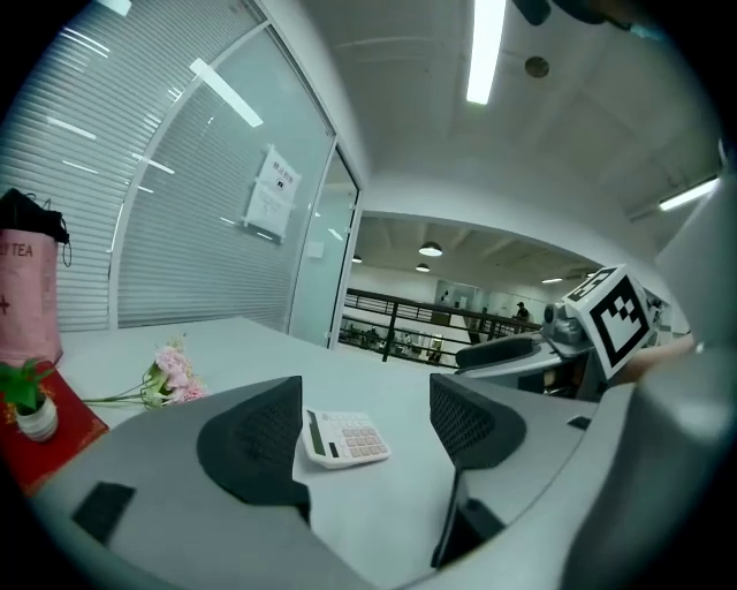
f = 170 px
Range to the surface at (x=341, y=275)? No need to be exact.
=> Looks like 2.3 meters.
Tell me how far into the scene the surface at (x=343, y=425) sits, measured from the camera. No need to be exact.
=> Close to 0.3 meters.
whether the surface at (x=431, y=157) is farther from the viewer than the surface at (x=242, y=188)
=> yes
